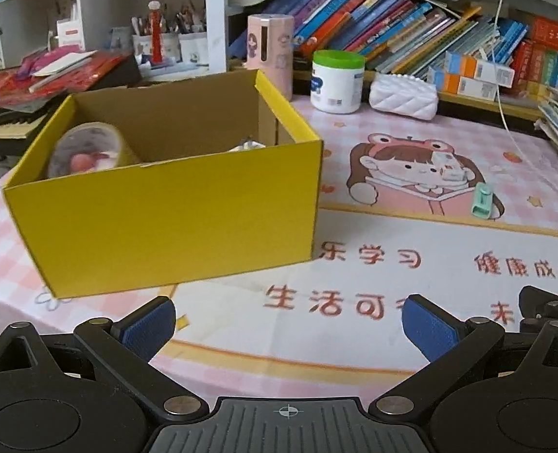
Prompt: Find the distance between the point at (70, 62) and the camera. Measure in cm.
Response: 70.2

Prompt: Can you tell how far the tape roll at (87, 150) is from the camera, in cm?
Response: 32.2

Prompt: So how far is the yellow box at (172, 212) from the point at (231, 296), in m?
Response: 0.089

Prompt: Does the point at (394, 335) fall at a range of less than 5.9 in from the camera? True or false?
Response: false

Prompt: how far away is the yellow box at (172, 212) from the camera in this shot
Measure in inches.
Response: 10.4

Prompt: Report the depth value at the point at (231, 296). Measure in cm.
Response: 30.3

